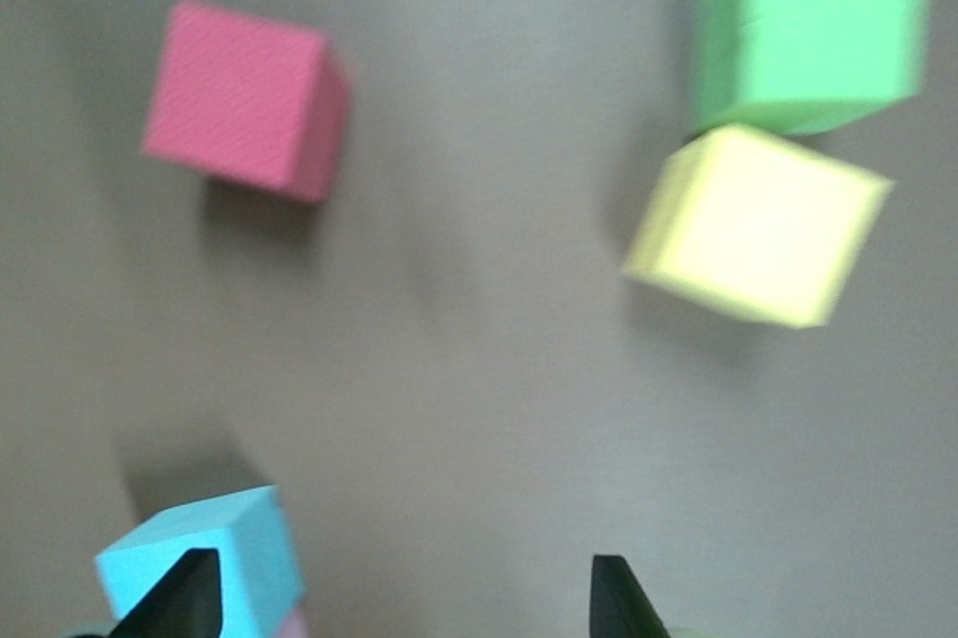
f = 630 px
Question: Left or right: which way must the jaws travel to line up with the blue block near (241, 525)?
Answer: It's left for the blue block near (241, 525).

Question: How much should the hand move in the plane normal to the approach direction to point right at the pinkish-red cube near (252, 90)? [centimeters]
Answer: Shift 6.6 centimeters left and 15.6 centimeters up.

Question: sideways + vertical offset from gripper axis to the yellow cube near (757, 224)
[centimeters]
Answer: Shift 12.8 centimeters right and 10.3 centimeters up.

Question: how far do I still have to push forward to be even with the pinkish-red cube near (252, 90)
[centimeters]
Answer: About 9.5 centimeters, forward only.

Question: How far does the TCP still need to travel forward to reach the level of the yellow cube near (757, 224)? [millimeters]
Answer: 83 millimeters forward.

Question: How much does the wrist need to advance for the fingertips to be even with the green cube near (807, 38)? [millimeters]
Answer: Estimated 83 millimeters.

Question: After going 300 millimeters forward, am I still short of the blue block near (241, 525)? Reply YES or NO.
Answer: NO

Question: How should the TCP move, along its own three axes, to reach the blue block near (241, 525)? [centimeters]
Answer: Go 8.2 centimeters left, 2.6 centimeters down and 11.4 centimeters forward.

